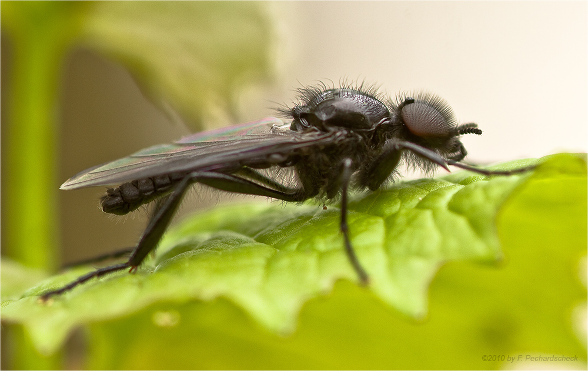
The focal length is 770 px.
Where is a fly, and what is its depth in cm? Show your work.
Location: (298, 144)
Edges: (62, 187), (471, 123)
Apparent span = √((471 − 62)² + (187 − 123)²) = 414 px
Real span ≈ 1.1 cm
Depth = focal length × real span / apparent span = 770 × 1.1 / 414 = 2.0 cm
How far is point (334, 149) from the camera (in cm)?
2.1
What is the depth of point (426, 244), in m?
0.017
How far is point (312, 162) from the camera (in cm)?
2.2
